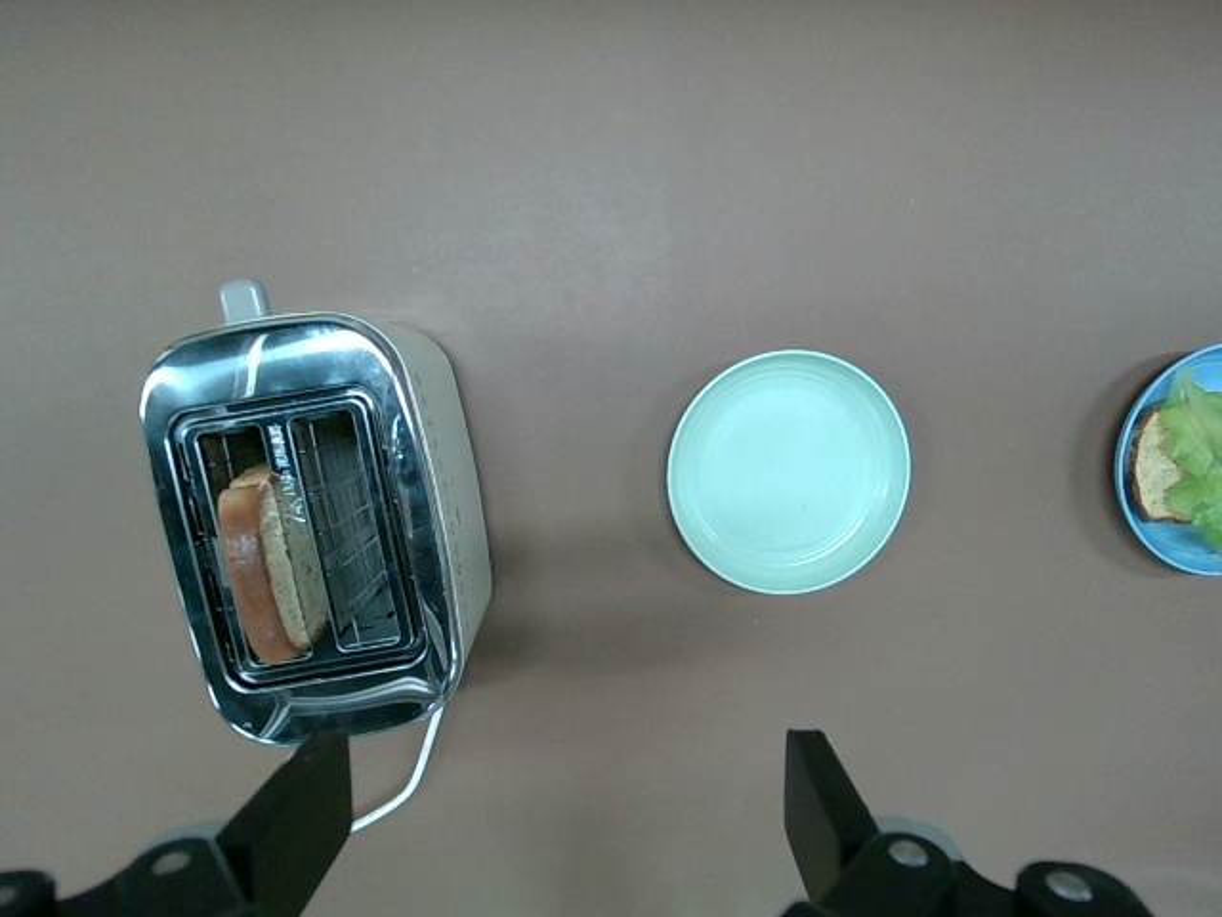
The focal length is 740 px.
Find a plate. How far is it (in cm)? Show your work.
Position in the image: (791, 463)
Opposite edges: (788, 350), (788, 593)
Size in the image = 593 - 350 = 243 px
Physical size ≈ 19.9 cm
Distance from the camera = focal length × physical size / size in the image = 740 × 19.9 / 243 = 60.6 cm
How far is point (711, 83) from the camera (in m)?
0.570
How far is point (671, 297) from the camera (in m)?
0.592
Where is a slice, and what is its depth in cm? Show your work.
Position in the image: (273, 568)
Opposite edges: (249, 471), (295, 656)
Size in the image = √((295 - 249)² + (656 - 471)²) = 191 px
Physical size ≈ 10.4 cm
Distance from the camera = focal length × physical size / size in the image = 740 × 10.4 / 191 = 40.3 cm
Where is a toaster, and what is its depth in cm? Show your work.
Position in the image: (329, 400)
Opposite edges: (282, 316), (365, 732)
Size in the image = √((365 - 282)² + (732 - 316)²) = 424 px
Physical size ≈ 24.4 cm
Distance from the camera = focal length × physical size / size in the image = 740 × 24.4 / 424 = 42.6 cm
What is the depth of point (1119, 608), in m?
0.651
